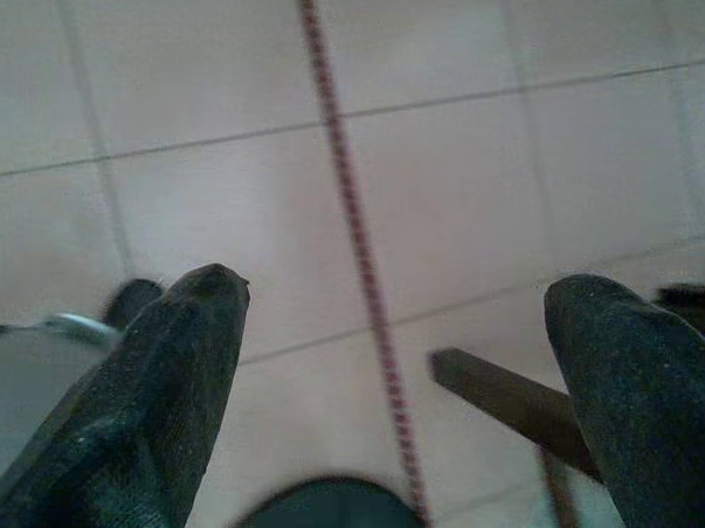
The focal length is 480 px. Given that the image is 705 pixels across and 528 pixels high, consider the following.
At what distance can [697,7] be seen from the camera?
33.46 inches

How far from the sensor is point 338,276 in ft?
2.16

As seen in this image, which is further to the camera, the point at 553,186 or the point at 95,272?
the point at 553,186

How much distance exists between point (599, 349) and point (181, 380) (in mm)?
66

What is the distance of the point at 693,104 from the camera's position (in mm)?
850

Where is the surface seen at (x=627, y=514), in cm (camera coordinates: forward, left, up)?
(7.4, -4.3, -3.9)

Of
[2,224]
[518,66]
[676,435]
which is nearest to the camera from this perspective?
[676,435]

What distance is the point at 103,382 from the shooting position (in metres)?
0.06

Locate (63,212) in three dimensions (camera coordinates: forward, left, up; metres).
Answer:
(0.576, 0.355, 0.064)

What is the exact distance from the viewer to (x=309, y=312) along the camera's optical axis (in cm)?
64.9

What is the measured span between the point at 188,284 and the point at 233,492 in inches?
24.48

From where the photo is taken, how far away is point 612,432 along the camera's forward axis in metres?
0.08

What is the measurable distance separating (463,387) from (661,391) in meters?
0.54

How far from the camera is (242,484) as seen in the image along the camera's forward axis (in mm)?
620

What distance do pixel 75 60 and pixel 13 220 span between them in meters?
0.21

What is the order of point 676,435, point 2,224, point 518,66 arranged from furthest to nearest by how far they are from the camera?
1. point 518,66
2. point 2,224
3. point 676,435

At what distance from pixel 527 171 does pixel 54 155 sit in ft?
2.19

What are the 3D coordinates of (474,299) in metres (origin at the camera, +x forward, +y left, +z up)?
(0.714, -0.184, -0.054)

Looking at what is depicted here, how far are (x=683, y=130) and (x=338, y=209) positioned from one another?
664mm

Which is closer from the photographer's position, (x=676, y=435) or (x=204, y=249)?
(x=676, y=435)

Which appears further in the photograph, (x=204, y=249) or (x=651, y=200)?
(x=651, y=200)

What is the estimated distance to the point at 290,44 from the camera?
2.087 feet

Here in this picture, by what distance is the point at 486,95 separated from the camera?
0.72 metres
